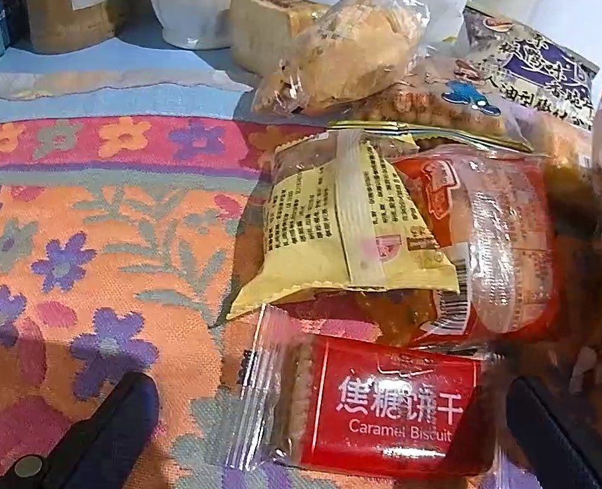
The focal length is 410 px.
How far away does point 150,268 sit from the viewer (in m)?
0.133

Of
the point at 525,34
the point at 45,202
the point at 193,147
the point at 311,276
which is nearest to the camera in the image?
the point at 311,276

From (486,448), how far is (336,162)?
0.324ft

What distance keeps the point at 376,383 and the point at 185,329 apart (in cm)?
6.0

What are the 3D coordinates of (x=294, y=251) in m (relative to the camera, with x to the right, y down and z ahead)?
(-0.002, 0.002, 0.118)

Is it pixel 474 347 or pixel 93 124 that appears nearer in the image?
pixel 474 347

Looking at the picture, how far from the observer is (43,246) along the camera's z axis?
0.132 m

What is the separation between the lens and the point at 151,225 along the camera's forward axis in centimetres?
14.5

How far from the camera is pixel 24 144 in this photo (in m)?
0.166

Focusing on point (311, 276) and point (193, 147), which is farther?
point (193, 147)

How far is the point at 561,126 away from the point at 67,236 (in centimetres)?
23.9

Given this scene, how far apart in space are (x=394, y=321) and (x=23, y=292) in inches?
5.02

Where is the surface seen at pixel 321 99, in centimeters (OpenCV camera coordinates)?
(0.7, -5.5, 14.8)

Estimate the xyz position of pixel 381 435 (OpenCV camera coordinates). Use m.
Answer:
(0.020, 0.047, 0.092)

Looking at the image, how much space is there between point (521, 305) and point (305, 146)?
0.298 ft

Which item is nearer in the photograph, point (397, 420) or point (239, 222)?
point (397, 420)

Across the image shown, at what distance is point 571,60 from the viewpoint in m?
0.216

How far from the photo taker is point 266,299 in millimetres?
116

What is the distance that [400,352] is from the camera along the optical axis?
0.103m

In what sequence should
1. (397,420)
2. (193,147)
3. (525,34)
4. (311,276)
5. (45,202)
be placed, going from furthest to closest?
(525,34) > (193,147) > (45,202) > (311,276) > (397,420)

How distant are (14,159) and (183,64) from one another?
0.139 meters

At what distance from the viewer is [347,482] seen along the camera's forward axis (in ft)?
0.316

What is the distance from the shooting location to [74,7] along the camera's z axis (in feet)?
0.800
